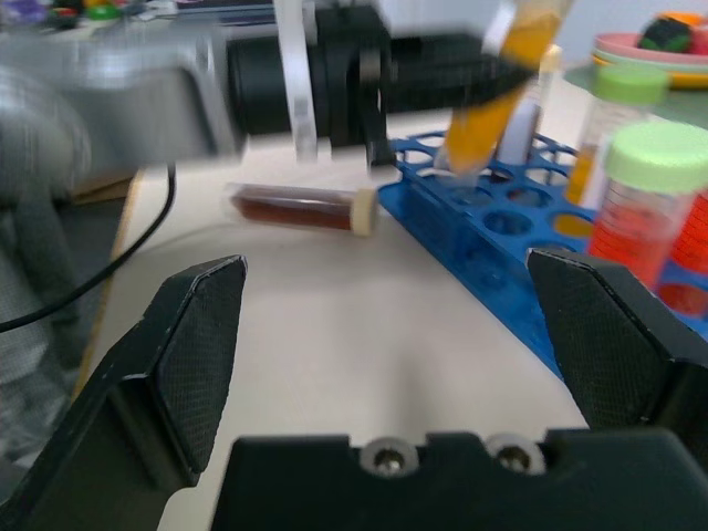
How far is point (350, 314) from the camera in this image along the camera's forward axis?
0.802 feet

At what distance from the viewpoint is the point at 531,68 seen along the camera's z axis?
0.200m

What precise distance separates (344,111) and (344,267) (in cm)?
11.1

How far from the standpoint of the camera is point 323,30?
0.590ft

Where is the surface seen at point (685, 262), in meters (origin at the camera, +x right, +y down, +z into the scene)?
(0.158, -0.001, 0.203)

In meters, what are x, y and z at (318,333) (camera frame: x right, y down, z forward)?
(-0.016, 0.037, 0.234)

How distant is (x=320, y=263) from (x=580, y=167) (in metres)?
0.162

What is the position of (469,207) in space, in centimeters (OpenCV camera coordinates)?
(6.9, -3.3, 25.1)

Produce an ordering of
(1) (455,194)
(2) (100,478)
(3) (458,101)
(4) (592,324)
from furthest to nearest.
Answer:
(1) (455,194), (3) (458,101), (4) (592,324), (2) (100,478)

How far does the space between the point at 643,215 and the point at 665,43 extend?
0.547m

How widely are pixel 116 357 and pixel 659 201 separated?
17.7 centimetres

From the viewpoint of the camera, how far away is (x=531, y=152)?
1.016ft

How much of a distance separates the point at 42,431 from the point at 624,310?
865 millimetres

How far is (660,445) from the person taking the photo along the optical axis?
5.0cm

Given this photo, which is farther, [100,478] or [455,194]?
[455,194]

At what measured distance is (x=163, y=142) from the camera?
0.192 metres

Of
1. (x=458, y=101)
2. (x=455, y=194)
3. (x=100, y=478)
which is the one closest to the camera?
(x=100, y=478)

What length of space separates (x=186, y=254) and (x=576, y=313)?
0.858ft

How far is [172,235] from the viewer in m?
0.314

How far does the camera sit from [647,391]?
0.064 m

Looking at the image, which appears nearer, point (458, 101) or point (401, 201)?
point (458, 101)

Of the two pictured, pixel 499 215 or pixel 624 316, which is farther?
pixel 499 215

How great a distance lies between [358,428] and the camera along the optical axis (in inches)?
7.46
